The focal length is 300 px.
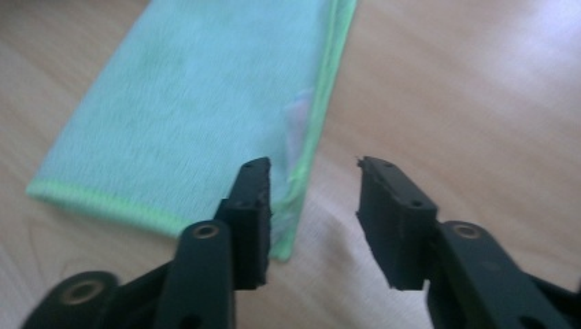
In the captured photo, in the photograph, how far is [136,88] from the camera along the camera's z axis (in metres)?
0.164

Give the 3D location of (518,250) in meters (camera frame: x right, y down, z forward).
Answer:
(0.101, 0.038, 0.131)

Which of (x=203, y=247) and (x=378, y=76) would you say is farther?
(x=378, y=76)

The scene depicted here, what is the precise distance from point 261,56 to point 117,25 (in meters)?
0.099

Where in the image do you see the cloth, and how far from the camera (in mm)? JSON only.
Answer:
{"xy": [191, 88], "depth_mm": 165}

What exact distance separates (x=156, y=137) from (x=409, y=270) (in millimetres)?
131

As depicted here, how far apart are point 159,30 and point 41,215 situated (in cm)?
12.0

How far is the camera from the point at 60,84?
169 mm

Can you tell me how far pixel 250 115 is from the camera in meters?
0.159

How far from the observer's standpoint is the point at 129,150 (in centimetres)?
14.9

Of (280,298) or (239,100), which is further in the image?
(239,100)

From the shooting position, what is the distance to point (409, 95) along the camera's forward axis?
0.166m

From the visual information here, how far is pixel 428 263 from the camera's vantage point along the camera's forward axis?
7.3 centimetres

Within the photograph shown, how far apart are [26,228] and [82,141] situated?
46 mm

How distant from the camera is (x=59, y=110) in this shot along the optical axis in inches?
6.37

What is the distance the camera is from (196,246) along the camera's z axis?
6.4 centimetres

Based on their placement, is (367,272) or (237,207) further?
(367,272)

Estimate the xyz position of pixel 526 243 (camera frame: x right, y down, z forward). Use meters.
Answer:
(0.106, 0.035, 0.132)
